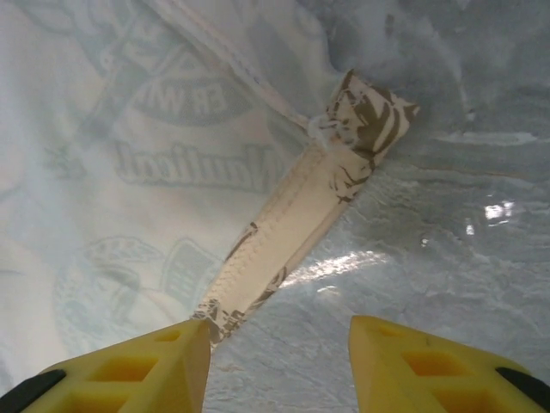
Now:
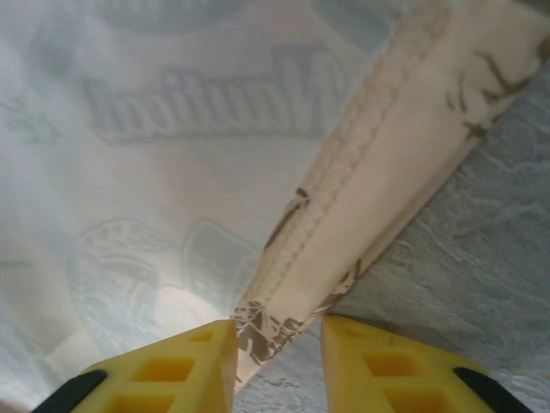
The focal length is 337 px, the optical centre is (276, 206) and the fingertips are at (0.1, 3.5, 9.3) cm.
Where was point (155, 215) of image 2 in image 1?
[149, 235]
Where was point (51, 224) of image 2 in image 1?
[55, 238]
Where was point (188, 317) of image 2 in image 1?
[159, 315]
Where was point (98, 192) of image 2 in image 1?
[106, 216]
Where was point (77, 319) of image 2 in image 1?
[52, 322]
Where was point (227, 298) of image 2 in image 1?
[194, 297]
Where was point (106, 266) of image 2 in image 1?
[96, 273]
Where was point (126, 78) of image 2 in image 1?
[147, 145]
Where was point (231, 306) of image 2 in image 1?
[196, 303]
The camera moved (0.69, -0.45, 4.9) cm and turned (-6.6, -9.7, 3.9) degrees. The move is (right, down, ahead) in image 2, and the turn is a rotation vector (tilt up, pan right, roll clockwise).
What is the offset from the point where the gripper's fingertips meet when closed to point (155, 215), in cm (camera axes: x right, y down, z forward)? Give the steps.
In image 1: (149, 235)
Lens distortion: small
Corrected for the turn = (149, 235) rotated by (6.6, 9.7, -3.9) degrees = (212, 202)
Parallax in x = 212 - 155 = 57 px
Pixels from centre = 212 - 276 = -64 px
Depth = (focal length * move right - pixels from centre * move ahead) / parallax = (337 * 0.69 - (-64) * 4.9) / 57 = (232.53 - (-313.6)) / 57 = 546.13 / 57 = 9.6 cm
Right of the camera = (x - centre x) * depth / focal length = (155 - 276) * 9.6 / 337 = -3.4 cm
Down from the camera = (y - centre y) * depth / focal length = (215 - 206) * 9.6 / 337 = 0.3 cm
Offset = (right, down, depth) - fingertips = (-3.4, 0.3, 9.6) - (0.1, 3.5, 9.3) = (-3.5, -3.2, 0.3) cm
Would closing now pinch that exact spot? no
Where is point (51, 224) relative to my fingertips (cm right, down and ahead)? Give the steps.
In image 1: (55, 238)
Lens distortion: small
Corrected for the turn = (55, 238) rotated by (6.6, 9.7, -3.9) degrees = (131, 210)
Parallax in x = 131 - 51 = 80 px
Pixels from centre = 131 - 276 = -145 px
Depth = (focal length * move right - pixels from centre * move ahead) / parallax = (337 * 0.69 - (-145) * 4.9) / 80 = (232.53 - (-710.5)) / 80 = 943.03 / 80 = 11.8 cm
Right of the camera = (x - centre x) * depth / focal length = (51 - 276) * 11.8 / 337 = -7.9 cm
Down from the camera = (y - centre y) * depth / focal length = (224 - 206) * 11.8 / 337 = 0.6 cm
Offset = (right, down, depth) - fingertips = (-7.9, 0.6, 11.8) - (0.1, 3.5, 9.3) = (-8.0, -2.9, 2.5) cm
Would closing now pinch that exact spot? no
